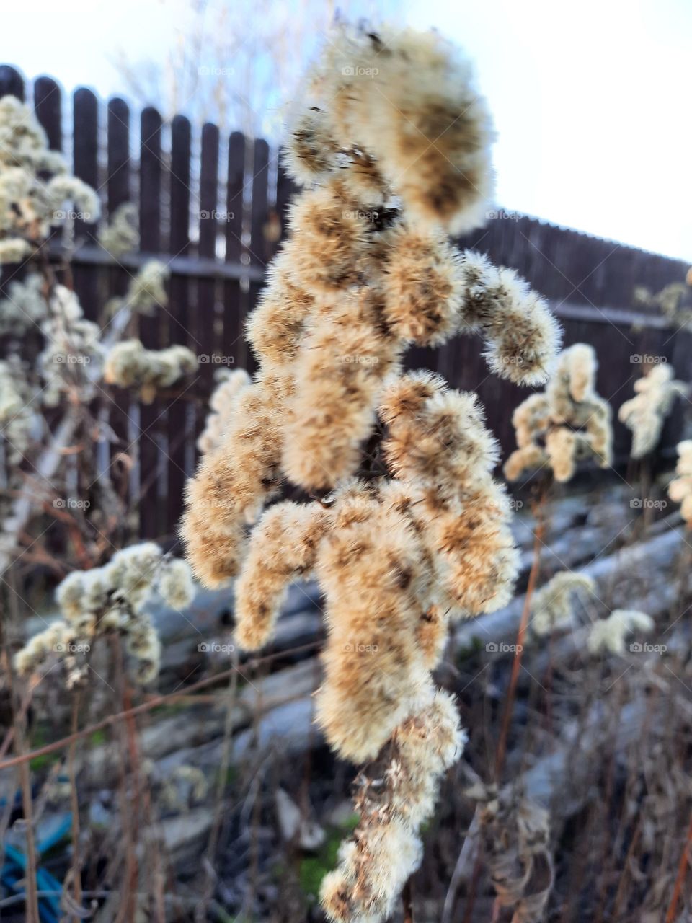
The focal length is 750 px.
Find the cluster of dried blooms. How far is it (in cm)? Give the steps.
Pixel: (111, 612)
Endpoints: (20, 673), (184, 562)
Size in the image = √((184 − 20)² + (673 − 562)²) = 198 px
Actual size ≈ 9.8 cm
Distance = focal length × actual size ÷ size in the image = 750 × 9.8 ÷ 198 = 37.1 cm
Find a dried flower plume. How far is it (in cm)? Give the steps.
Pixel: (563, 421)
Endpoints: (516, 480), (592, 349)
Size in the image = √((592 − 516)² + (480 − 349)²) = 151 px
Actual size ≈ 9.3 cm
Distance = focal length × actual size ÷ size in the image = 750 × 9.3 ÷ 151 = 46.2 cm
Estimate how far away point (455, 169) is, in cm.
19.8
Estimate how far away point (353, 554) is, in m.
0.202
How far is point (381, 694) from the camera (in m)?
0.194
